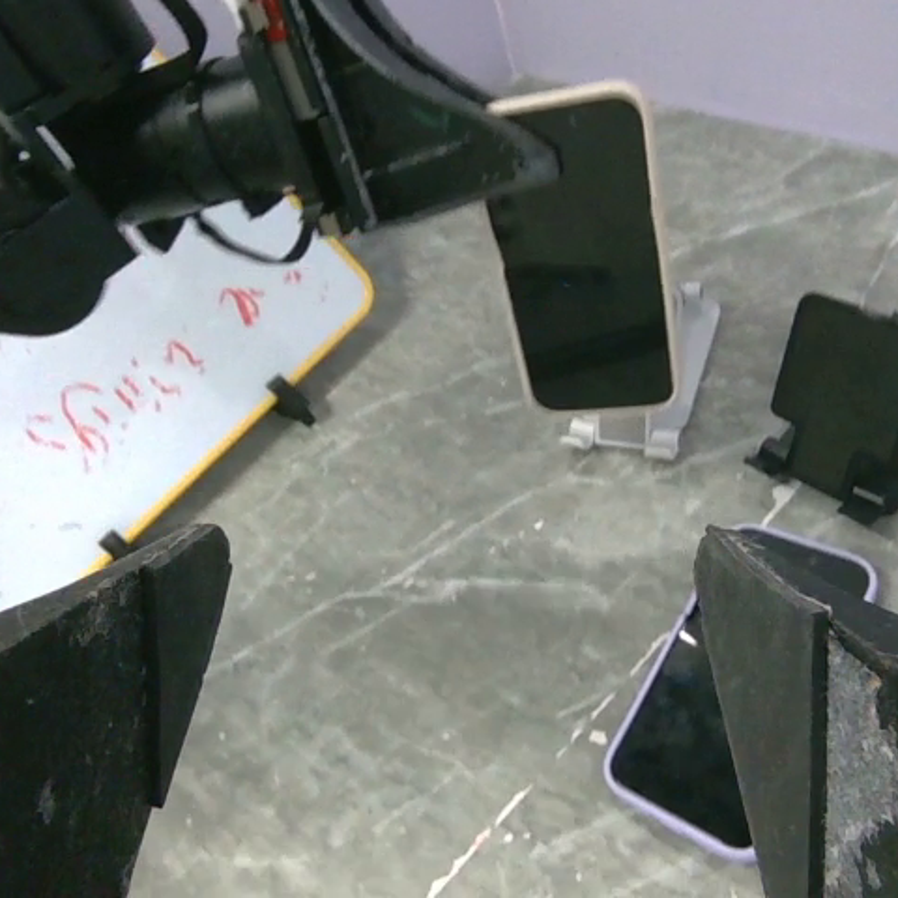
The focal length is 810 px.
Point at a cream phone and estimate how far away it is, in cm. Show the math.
Location: (579, 229)
Edges: (559, 90), (601, 411)
Apparent size = √((601 − 559)² + (411 − 90)²) = 324 px
Physical size ≈ 14.3 cm
Depth = focal length × physical size ÷ apparent size = 810 × 14.3 ÷ 324 = 35.8 cm
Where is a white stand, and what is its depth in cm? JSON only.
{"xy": [584, 438], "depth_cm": 48.2}
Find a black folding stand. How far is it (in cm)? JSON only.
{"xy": [887, 378], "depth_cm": 36.9}
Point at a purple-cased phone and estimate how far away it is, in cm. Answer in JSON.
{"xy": [644, 805], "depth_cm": 34.4}
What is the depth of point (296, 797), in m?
0.407
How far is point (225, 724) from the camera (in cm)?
44.7
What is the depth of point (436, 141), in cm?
32.5
